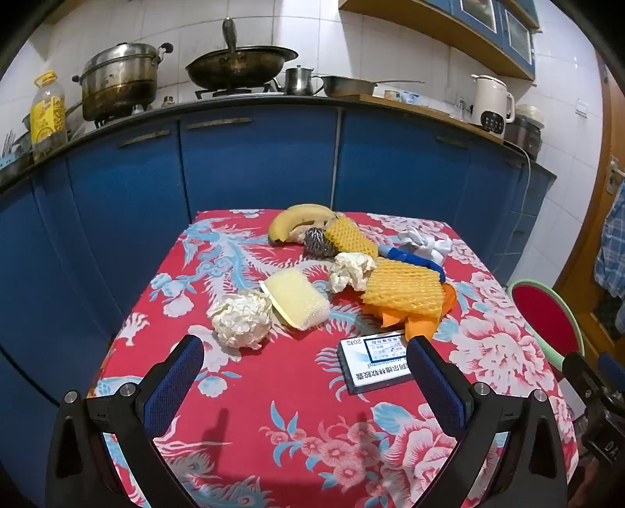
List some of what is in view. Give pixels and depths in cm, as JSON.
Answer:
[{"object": "steel scourer", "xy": [318, 242], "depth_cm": 33.6}, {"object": "orange plastic bag", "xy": [422, 319], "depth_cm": 20.4}, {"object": "red floral tablecloth", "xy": [273, 390], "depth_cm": 19.0}, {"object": "banana", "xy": [296, 223], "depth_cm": 41.5}, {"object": "pale sponge", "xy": [296, 299], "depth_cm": 25.8}, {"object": "small white box", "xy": [375, 362], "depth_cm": 19.5}]

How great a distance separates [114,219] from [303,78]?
2.652ft

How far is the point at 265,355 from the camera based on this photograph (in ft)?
0.72

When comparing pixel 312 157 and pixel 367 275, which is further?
pixel 312 157

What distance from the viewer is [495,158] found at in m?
0.61

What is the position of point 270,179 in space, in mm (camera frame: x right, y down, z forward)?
(-92, -216, 563)

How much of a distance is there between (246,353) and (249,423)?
0.07 meters

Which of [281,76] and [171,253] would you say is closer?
[171,253]

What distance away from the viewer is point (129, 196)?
48.7 centimetres

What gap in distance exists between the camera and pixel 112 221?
1.665ft

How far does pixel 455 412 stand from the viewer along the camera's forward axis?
0.183ft

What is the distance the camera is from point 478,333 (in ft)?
0.79

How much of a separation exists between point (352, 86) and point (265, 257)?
0.70 meters

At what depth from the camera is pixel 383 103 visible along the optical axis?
461 mm

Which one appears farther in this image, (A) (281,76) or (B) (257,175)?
(A) (281,76)

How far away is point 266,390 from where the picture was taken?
190mm

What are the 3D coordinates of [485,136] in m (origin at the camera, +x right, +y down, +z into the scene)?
(0.583, -0.430, 0.540)

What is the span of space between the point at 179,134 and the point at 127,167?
0.540 feet
